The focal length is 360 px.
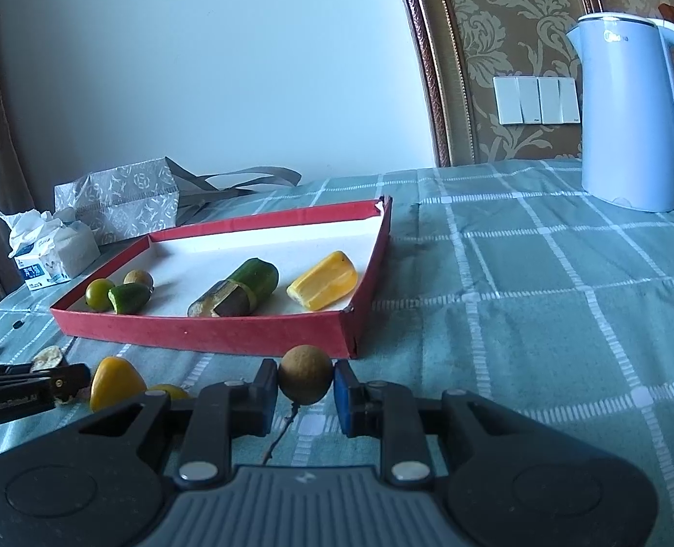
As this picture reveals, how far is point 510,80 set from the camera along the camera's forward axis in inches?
20.90

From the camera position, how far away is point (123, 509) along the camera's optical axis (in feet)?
0.130

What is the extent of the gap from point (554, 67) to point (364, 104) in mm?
397

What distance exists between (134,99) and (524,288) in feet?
3.035

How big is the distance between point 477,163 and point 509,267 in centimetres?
42.4

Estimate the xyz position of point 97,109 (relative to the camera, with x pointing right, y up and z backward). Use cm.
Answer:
(-64.0, 45.5, -75.3)

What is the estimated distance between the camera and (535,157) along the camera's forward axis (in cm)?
59.5

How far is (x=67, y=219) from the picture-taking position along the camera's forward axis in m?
0.485

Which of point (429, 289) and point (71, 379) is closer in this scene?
point (71, 379)

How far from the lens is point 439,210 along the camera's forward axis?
39.8 cm

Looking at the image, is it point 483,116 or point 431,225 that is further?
point 483,116

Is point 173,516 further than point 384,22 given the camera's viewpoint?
No

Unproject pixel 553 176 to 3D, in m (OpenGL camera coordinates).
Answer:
(0.311, 0.137, -0.436)

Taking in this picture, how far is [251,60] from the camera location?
2.184 feet

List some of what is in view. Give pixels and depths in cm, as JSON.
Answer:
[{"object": "small round brown fruit", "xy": [305, 376], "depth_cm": 12.2}]

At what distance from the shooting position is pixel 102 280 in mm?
326

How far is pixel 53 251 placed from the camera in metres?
0.424

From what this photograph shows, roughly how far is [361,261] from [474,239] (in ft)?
0.354
